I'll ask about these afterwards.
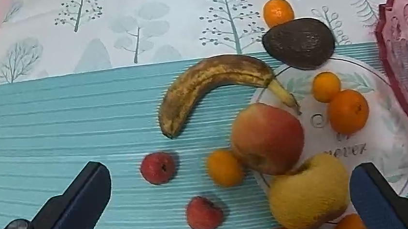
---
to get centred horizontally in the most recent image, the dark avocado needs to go left.
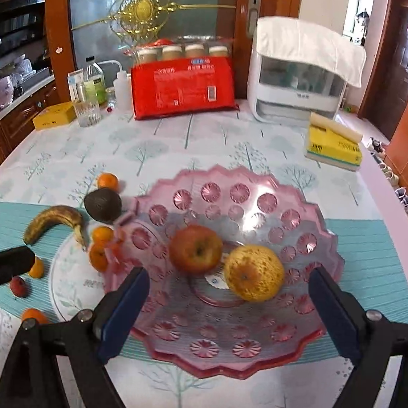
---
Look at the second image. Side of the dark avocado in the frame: left.
